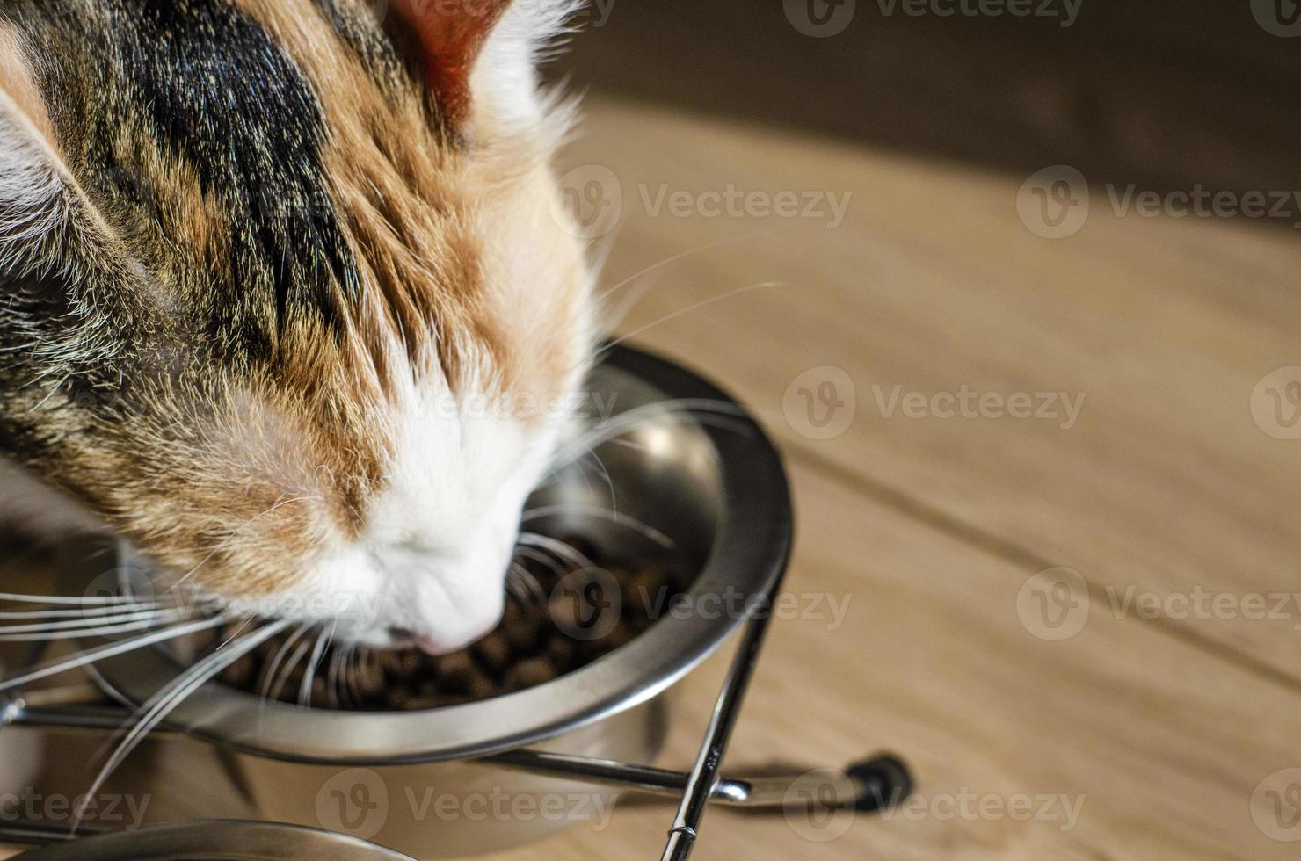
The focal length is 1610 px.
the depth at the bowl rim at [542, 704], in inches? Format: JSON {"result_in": 11.3}
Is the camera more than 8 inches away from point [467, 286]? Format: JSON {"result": true}
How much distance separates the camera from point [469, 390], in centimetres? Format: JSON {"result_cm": 28.4}
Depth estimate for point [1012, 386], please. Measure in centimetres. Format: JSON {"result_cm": 42.7}
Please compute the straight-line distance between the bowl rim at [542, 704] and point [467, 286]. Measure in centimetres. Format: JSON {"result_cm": 7.6}
